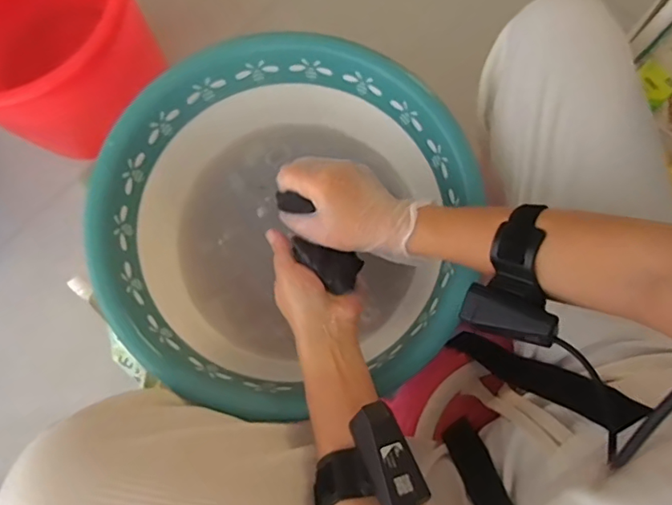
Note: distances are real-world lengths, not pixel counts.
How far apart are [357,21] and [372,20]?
2.18 inches

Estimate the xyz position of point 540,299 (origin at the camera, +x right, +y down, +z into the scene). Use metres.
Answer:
(0.155, 0.036, 0.402)

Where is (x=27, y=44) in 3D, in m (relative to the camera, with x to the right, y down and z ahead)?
(-0.472, -0.319, 0.849)

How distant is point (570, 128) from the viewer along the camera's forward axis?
0.477m

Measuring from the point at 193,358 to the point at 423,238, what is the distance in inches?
9.77

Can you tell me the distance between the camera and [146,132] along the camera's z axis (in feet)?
1.817

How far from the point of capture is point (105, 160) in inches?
20.77

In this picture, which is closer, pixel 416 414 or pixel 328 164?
pixel 328 164

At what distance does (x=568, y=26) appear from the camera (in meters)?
0.479

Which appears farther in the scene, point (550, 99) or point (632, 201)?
point (550, 99)

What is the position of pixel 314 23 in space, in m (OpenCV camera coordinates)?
(-0.068, -0.763, 1.798)

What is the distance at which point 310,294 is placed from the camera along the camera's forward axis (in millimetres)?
474

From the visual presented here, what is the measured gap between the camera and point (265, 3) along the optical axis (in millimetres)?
1810

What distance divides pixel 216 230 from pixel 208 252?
28mm

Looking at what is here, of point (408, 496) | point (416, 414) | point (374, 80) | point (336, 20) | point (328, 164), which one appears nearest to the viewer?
point (408, 496)

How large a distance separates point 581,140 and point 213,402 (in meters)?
0.401

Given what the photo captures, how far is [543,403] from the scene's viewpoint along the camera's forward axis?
0.454 meters

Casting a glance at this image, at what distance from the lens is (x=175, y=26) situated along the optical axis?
5.768 ft

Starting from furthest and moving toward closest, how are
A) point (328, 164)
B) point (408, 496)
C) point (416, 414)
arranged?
point (416, 414) → point (328, 164) → point (408, 496)

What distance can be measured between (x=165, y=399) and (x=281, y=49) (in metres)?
0.354

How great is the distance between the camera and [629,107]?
0.460 meters

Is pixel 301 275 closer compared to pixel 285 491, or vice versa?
pixel 285 491

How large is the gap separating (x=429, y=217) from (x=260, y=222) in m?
0.247
